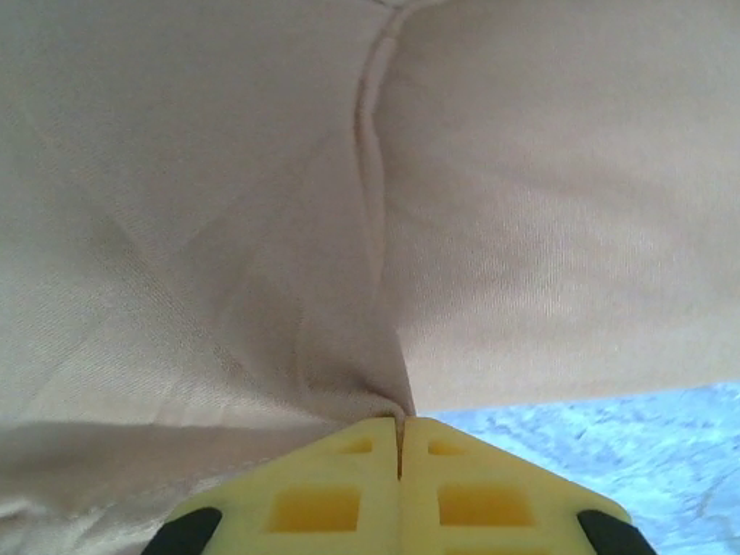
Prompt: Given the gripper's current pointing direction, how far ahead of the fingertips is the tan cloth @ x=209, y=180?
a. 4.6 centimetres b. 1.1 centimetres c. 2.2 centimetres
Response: c

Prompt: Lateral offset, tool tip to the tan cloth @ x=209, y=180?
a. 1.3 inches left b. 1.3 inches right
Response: a

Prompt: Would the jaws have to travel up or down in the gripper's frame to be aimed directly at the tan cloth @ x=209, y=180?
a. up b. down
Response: a

